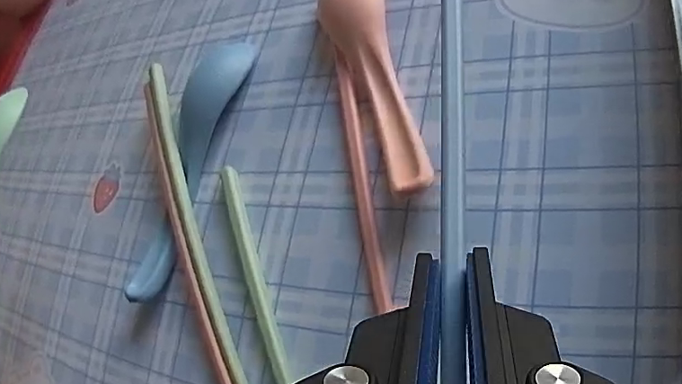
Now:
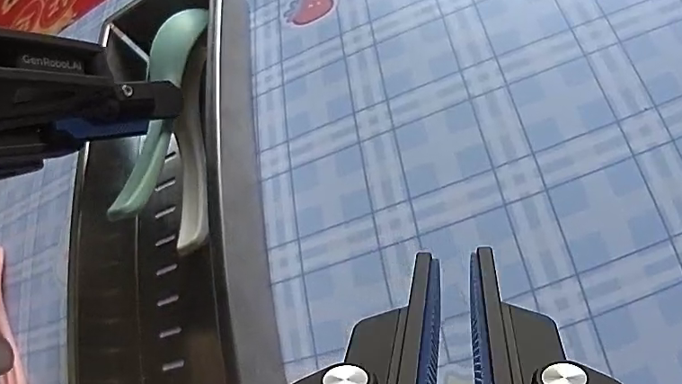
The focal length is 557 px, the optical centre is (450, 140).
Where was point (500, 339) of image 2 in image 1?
on the gripper
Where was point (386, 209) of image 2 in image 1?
out of view
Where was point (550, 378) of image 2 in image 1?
on the gripper
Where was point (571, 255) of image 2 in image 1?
out of view
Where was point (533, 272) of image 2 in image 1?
out of view
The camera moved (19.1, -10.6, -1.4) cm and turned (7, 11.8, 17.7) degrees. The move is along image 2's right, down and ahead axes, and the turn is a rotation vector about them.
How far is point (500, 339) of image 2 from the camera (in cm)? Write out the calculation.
In image 1: it moves with the camera, so can't triangulate
Depth by eye ~ 8.8 cm
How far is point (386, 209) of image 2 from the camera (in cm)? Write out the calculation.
In image 1: out of view, so can't triangulate
Depth by eye ~ 21.7 cm
